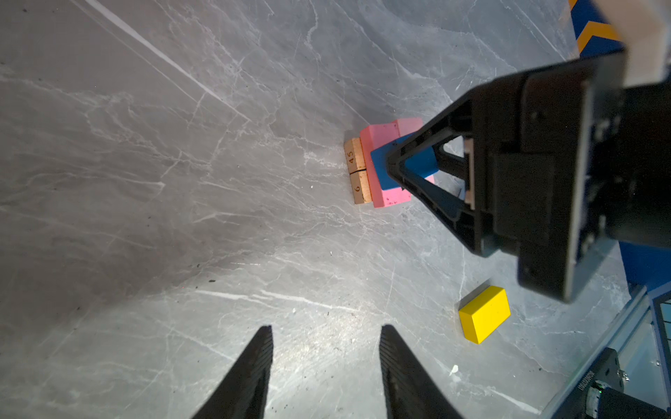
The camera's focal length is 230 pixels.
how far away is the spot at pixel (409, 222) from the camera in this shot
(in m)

0.228

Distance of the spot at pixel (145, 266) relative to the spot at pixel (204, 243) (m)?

0.033

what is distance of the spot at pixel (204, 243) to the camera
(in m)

0.154

